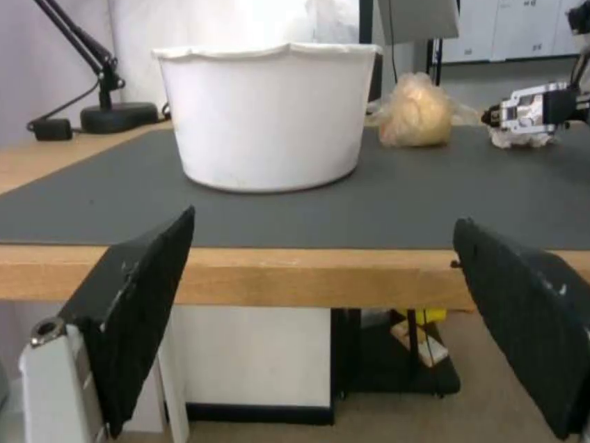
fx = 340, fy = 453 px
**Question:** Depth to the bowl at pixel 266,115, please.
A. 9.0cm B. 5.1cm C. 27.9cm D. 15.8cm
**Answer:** C. 27.9cm

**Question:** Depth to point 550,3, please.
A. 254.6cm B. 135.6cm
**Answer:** A. 254.6cm

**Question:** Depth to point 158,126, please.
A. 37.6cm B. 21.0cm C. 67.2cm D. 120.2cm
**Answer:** C. 67.2cm

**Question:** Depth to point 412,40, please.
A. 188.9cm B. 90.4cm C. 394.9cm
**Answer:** A. 188.9cm

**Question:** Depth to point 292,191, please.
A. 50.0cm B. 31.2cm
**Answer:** B. 31.2cm

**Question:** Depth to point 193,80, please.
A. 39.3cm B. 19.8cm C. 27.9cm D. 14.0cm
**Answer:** C. 27.9cm

